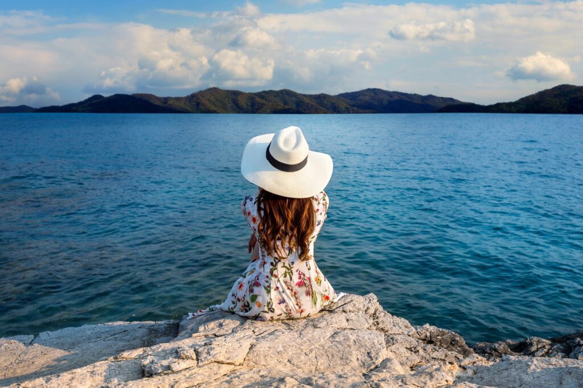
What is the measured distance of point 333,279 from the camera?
35.7ft

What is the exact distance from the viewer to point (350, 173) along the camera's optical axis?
29609mm

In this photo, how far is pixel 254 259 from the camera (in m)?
5.29

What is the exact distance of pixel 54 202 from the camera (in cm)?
2009

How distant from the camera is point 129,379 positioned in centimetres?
371

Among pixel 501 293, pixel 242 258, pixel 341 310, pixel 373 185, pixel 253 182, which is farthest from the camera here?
pixel 373 185

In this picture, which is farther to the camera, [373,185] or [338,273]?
[373,185]

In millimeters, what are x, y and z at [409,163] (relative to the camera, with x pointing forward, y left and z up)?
(36188, -10978, 2830)

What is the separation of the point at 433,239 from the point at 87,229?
13320 mm

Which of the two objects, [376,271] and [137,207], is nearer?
[376,271]

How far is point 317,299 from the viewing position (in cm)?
521

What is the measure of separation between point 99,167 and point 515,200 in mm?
31136

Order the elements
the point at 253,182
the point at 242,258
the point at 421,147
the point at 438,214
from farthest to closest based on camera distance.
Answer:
1. the point at 421,147
2. the point at 438,214
3. the point at 242,258
4. the point at 253,182

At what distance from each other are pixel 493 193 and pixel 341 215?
11.1m

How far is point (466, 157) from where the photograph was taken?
132ft

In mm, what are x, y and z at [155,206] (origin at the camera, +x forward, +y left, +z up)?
(19250, 6740, -605)

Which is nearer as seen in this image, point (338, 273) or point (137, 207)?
point (338, 273)

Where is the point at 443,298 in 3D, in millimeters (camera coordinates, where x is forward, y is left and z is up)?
(9852, -3853, -2657)

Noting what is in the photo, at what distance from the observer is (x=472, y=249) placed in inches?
523

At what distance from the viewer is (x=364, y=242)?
13.7m

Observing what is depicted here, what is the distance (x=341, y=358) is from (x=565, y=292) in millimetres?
8892

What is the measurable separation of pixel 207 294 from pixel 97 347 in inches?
174

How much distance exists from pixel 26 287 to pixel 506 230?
16436 mm
